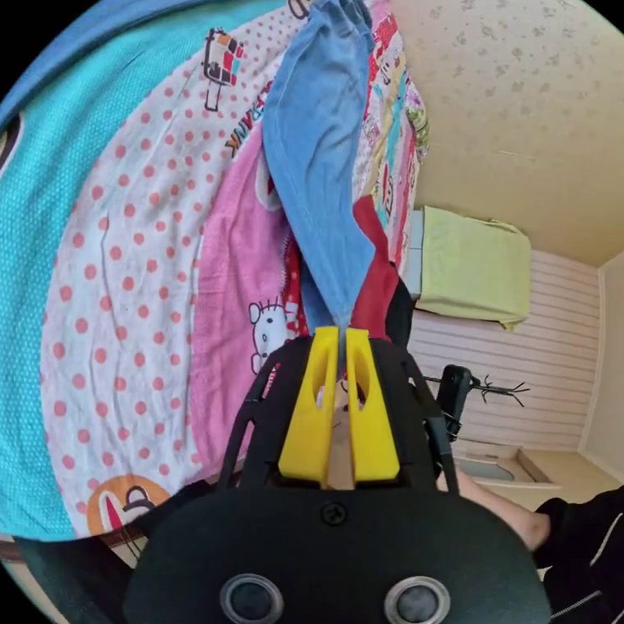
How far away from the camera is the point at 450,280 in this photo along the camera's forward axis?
5.585ft

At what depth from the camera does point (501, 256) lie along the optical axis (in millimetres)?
1624

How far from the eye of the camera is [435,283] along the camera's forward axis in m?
1.725

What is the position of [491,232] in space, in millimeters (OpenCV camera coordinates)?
(1613, -784, 1642)

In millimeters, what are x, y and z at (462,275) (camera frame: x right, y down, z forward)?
(1272, -344, 1683)

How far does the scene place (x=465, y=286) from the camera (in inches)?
66.07

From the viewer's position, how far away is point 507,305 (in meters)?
1.603

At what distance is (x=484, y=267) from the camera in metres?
1.648

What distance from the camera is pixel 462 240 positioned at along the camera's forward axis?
1.687 meters

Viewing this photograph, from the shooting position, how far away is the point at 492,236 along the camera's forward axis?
1641 mm

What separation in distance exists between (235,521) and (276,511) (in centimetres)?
1.1

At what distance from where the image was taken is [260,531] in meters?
0.039

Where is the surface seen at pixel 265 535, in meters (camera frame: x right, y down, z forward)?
(-0.013, 0.051, 0.038)
